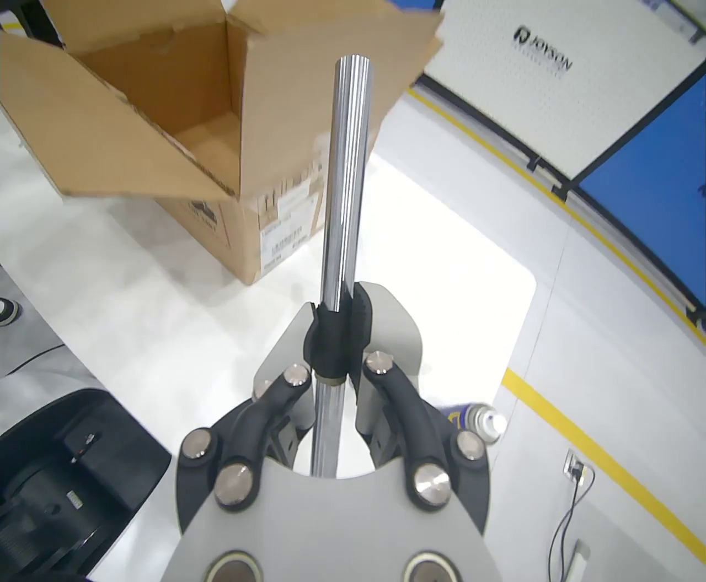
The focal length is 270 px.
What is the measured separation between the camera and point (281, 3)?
0.34 m

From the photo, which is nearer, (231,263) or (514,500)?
(231,263)

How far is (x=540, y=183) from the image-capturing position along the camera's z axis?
6.090ft

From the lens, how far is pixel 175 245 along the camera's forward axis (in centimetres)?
36.4

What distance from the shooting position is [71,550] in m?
0.42

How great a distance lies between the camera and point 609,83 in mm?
1352

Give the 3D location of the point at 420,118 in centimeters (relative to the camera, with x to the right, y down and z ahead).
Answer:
(52.9, -120.8, 179.2)

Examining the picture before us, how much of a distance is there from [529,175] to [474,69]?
823 mm

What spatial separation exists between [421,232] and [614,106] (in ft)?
6.63

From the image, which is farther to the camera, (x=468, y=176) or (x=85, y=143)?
(x=468, y=176)

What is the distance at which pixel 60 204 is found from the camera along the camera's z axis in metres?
0.35

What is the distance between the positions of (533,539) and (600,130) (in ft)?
7.29

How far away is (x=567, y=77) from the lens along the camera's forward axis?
145.3 centimetres

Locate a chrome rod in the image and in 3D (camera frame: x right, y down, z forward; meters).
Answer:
(348, 164), at (0.001, -0.051, 0.106)

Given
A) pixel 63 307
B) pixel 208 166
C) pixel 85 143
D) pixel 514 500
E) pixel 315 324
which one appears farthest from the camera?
pixel 514 500

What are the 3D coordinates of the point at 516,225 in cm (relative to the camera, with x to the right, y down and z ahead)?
(105.1, -41.0, 158.8)

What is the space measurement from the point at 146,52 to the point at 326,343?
0.47 meters

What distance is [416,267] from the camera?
445 mm
